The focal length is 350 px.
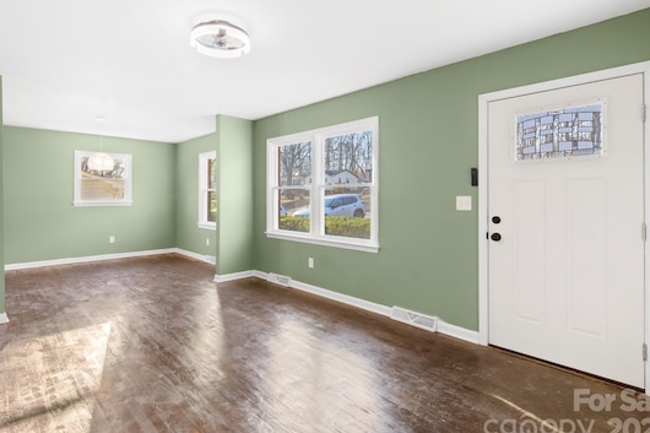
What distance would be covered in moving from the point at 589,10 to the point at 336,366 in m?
3.06

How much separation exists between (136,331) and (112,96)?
2840 millimetres

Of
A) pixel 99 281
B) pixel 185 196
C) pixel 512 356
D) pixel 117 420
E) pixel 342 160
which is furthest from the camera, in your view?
pixel 185 196

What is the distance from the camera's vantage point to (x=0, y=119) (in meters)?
3.34

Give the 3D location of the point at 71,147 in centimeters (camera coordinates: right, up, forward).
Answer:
(-486, 132, 635)

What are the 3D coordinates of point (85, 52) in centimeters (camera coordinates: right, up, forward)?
(-208, 142, 283)

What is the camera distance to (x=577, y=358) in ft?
8.95

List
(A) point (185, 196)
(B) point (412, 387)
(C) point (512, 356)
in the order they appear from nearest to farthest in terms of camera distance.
(B) point (412, 387) < (C) point (512, 356) < (A) point (185, 196)

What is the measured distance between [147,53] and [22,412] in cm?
276

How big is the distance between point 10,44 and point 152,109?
2.13 m

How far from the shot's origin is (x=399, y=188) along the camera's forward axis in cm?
375

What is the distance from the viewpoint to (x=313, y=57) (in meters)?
3.05

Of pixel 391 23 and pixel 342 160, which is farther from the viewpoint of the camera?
pixel 342 160

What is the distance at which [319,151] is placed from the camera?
15.2 ft

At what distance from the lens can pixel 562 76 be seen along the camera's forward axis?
2.67m

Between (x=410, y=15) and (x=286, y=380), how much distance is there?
270 cm

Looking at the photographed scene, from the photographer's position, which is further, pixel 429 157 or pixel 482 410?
pixel 429 157

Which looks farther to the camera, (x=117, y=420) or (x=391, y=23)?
(x=391, y=23)

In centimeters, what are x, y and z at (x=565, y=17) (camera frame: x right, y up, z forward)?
(167, 139, 244)

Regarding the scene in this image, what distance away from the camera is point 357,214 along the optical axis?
4.28 m

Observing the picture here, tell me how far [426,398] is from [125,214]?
689 cm

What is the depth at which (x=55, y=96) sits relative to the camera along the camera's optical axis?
410cm

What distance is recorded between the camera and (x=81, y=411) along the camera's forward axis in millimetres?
2094
